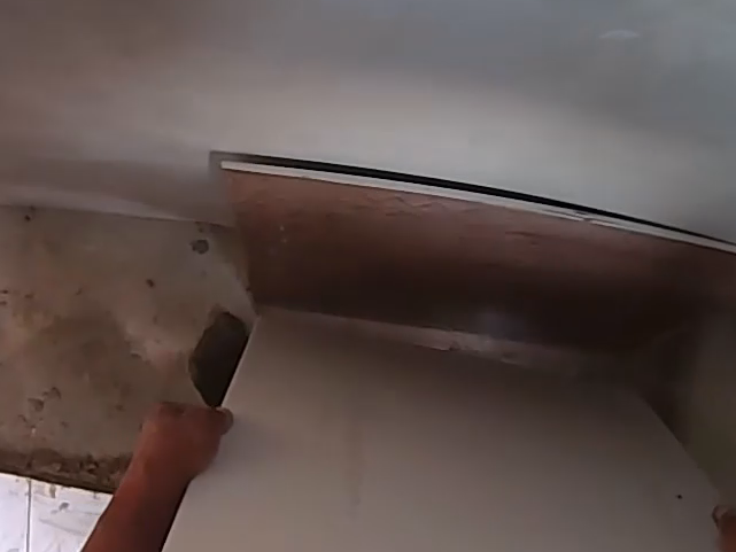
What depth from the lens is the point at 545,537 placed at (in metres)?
0.500

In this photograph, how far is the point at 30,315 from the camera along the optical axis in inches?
37.97

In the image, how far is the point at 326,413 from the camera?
0.619 m

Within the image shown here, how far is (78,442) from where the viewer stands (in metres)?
0.967

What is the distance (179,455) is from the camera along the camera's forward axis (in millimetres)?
474

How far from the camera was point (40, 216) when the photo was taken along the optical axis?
976 mm

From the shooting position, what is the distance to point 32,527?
35.71 inches
